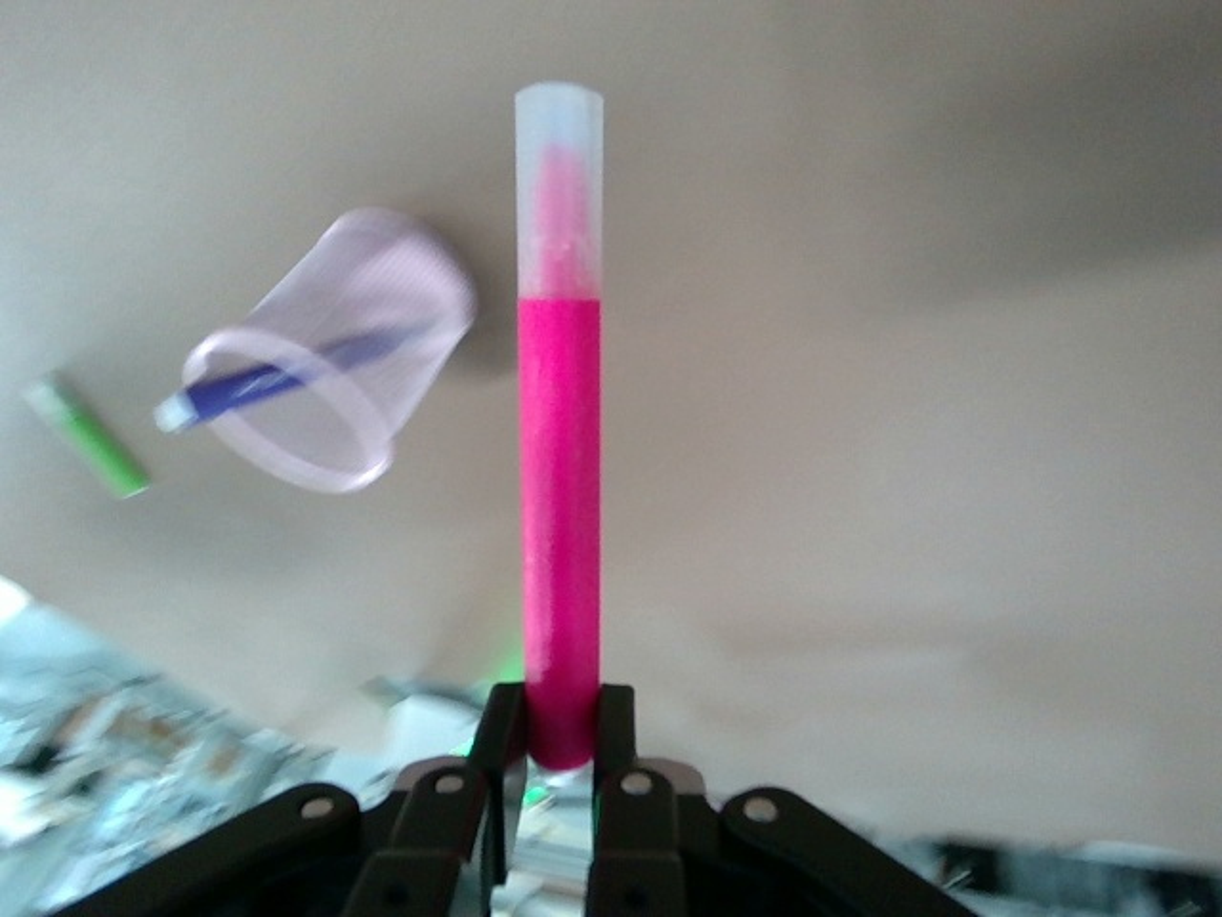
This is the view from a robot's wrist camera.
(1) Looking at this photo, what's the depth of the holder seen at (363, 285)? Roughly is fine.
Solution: 12 in
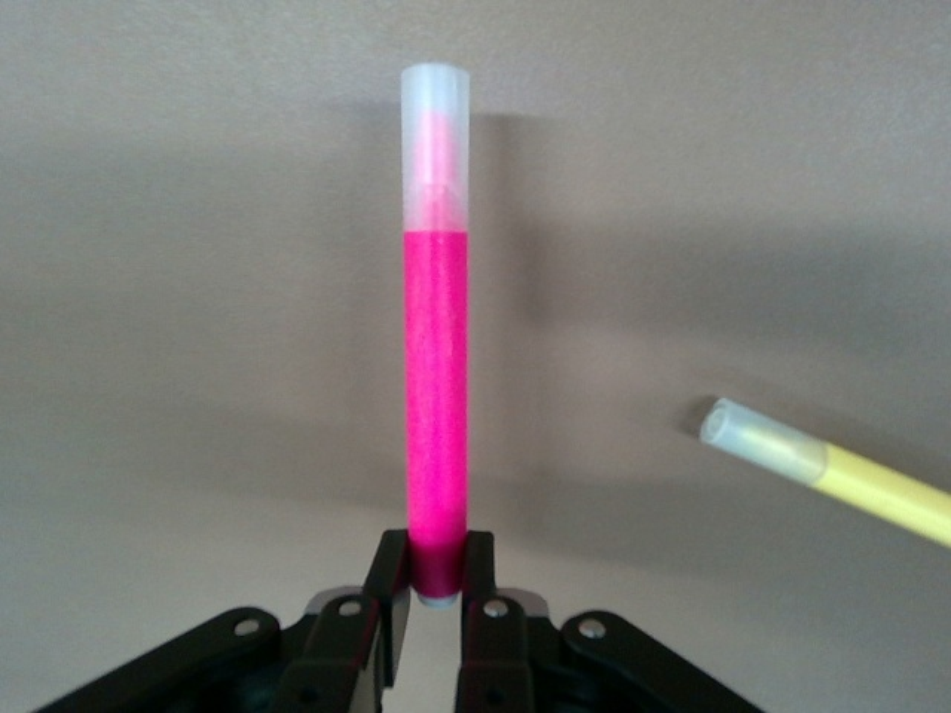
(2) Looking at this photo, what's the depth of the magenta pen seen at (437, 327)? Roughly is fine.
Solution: 5 in
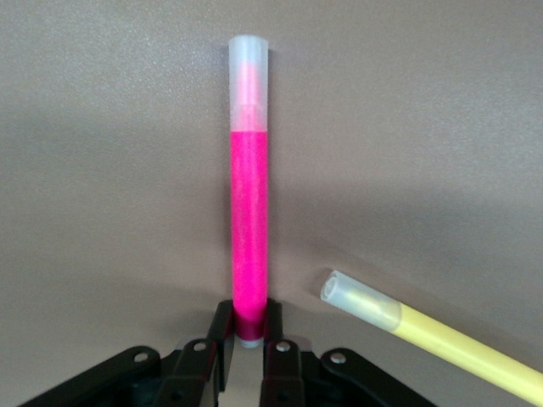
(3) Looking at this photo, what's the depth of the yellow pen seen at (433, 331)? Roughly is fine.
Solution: 6 in
